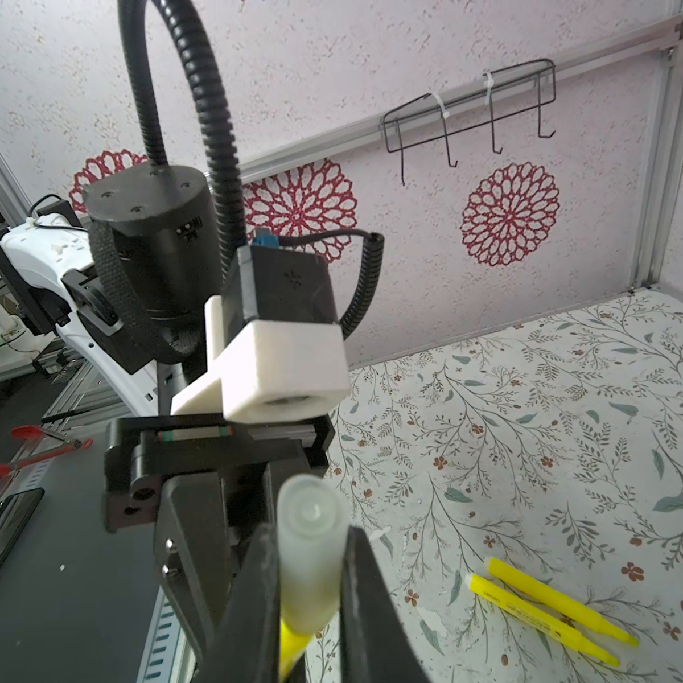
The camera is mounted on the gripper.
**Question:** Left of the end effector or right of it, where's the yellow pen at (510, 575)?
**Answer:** Right

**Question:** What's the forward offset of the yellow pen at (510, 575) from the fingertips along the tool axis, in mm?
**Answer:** Roughly 180mm

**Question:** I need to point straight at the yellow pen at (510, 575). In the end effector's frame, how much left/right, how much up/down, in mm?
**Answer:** Right: 198mm, down: 283mm

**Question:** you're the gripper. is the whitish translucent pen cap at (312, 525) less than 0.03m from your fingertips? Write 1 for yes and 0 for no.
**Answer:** 1

